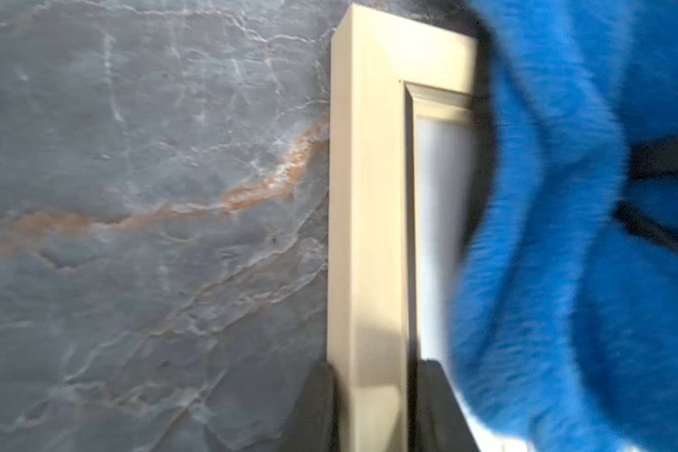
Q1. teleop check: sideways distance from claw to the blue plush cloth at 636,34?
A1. The lateral move that lines the hand up with the blue plush cloth at 636,34 is 8.1 centimeters to the right.

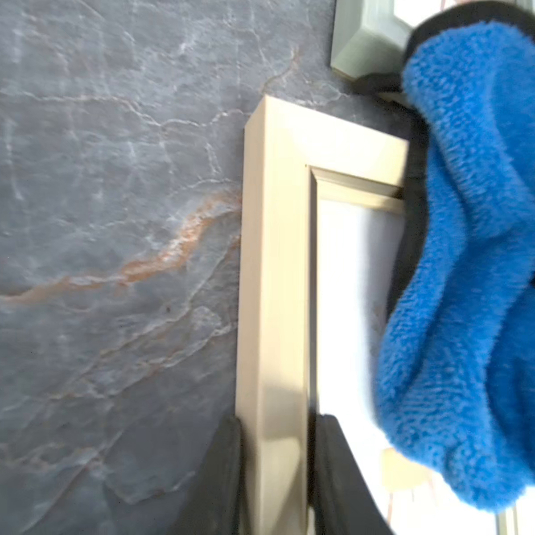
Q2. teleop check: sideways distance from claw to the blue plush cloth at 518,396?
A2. The lateral move that lines the hand up with the blue plush cloth at 518,396 is 7.8 centimeters to the right.

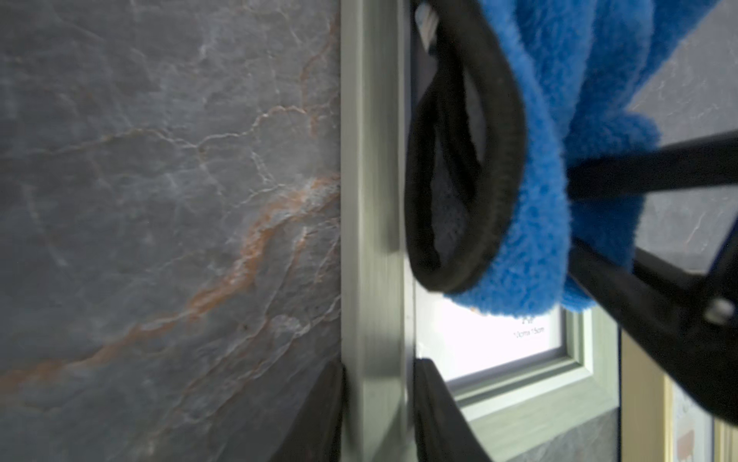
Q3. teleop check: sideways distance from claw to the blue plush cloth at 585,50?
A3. The lateral move that lines the hand up with the blue plush cloth at 585,50 is 5.5 centimeters to the right.

